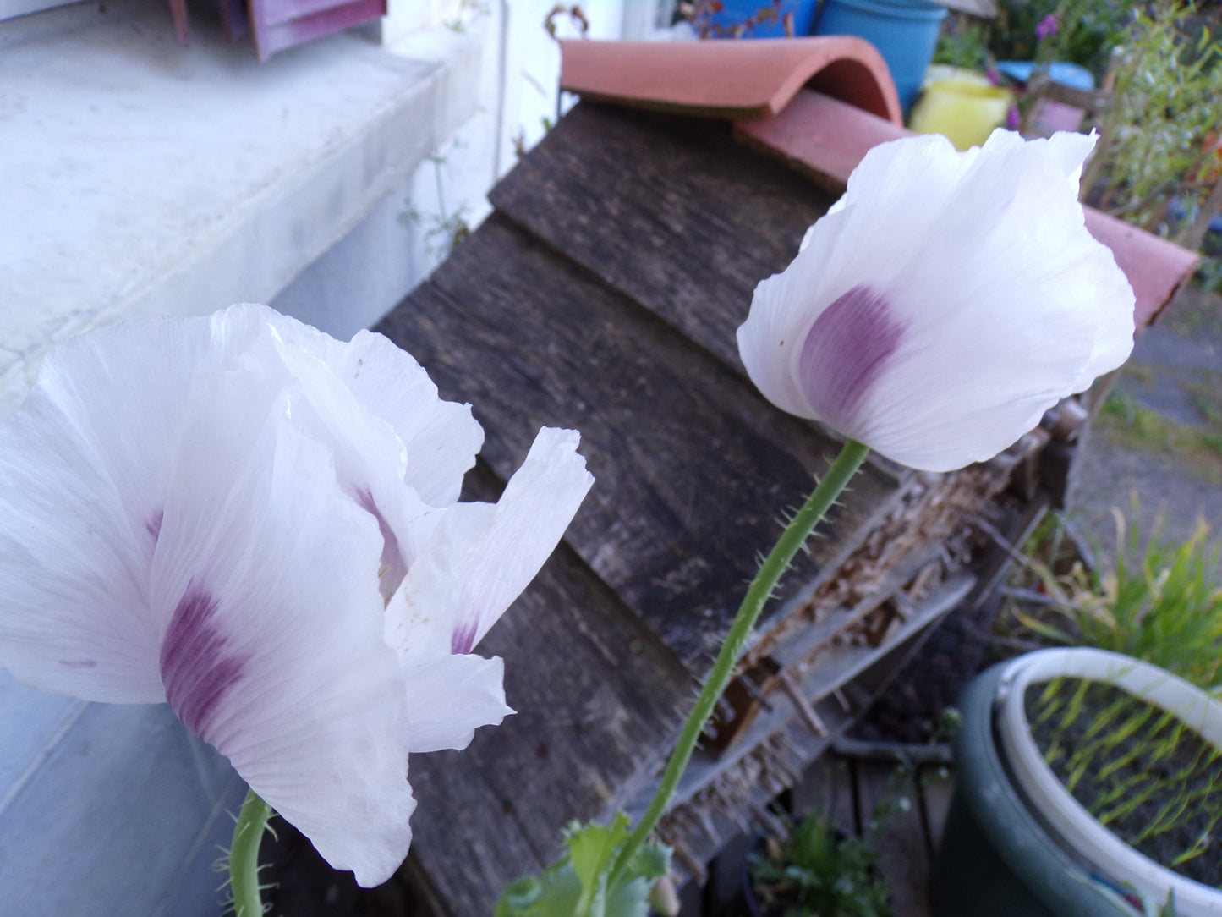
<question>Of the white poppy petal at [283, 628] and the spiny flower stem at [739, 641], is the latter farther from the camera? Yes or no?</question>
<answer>Yes.</answer>
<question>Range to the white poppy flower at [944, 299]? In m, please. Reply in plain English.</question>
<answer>The white poppy flower at [944, 299] has a depth from the camera of 0.207 m.</answer>
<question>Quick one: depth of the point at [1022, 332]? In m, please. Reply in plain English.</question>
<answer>The camera sees the point at [1022, 332] at a depth of 0.204 m.</answer>
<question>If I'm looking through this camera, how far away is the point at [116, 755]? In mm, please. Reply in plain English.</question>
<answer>The point at [116, 755] has a depth from the camera of 322 mm.</answer>
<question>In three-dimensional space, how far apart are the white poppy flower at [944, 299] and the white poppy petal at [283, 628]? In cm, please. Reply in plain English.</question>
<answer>A string stretched from the white poppy flower at [944, 299] to the white poppy petal at [283, 628] would measure 12.1 cm.</answer>
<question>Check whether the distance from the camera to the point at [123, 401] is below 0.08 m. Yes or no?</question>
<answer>No.</answer>
